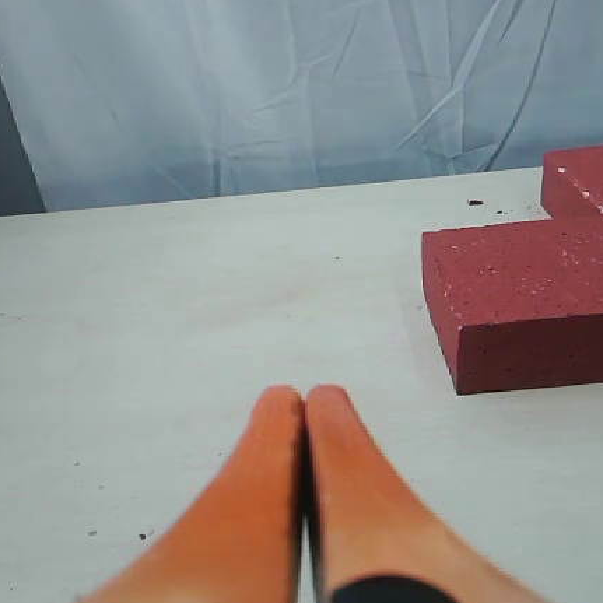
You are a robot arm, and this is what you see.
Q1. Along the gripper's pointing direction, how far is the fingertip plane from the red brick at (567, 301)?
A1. approximately 26.2 cm

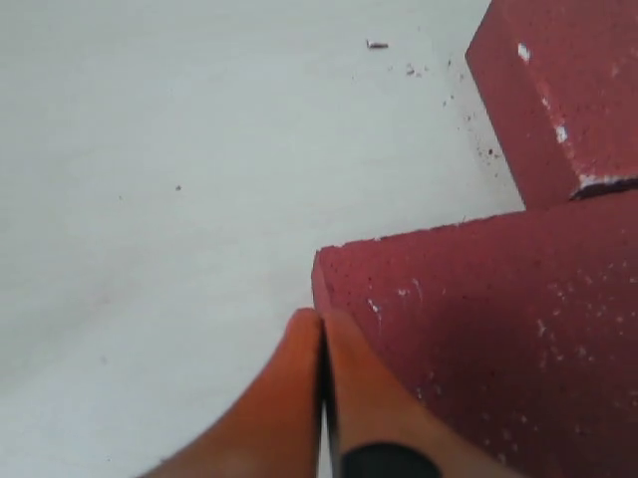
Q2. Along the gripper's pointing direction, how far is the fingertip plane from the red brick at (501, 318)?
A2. approximately 7.7 cm

